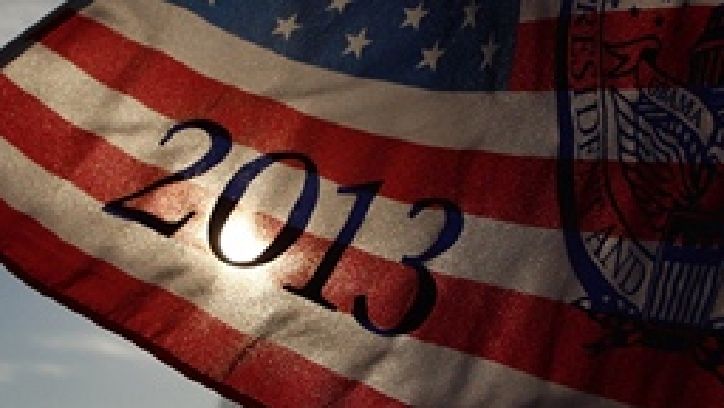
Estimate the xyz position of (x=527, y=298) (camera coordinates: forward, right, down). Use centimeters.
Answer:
(243, 27, 15)

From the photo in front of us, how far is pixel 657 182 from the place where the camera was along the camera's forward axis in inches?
93.8

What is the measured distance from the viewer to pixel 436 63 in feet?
9.16

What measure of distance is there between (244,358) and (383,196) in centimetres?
39

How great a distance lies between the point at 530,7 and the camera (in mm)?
2700

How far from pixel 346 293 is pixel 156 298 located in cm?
37

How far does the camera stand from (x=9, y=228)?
2797 millimetres

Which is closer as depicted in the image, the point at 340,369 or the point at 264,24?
the point at 340,369

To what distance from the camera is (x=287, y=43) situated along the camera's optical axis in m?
2.95

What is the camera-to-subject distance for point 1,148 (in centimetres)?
288

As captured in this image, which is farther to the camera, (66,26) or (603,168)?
(66,26)

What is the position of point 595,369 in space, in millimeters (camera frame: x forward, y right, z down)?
(2288, 356, 254)

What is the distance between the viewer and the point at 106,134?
2.91 m

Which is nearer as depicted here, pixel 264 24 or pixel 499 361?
pixel 499 361

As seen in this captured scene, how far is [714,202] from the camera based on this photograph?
2.31 m

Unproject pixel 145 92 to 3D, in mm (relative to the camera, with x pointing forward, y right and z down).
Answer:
(2955, -438, -226)

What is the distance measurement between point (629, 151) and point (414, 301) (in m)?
0.44

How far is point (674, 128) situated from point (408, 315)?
0.54 metres

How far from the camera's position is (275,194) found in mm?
2756

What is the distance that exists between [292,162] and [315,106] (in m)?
0.13

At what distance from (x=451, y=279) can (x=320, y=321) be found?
0.24m
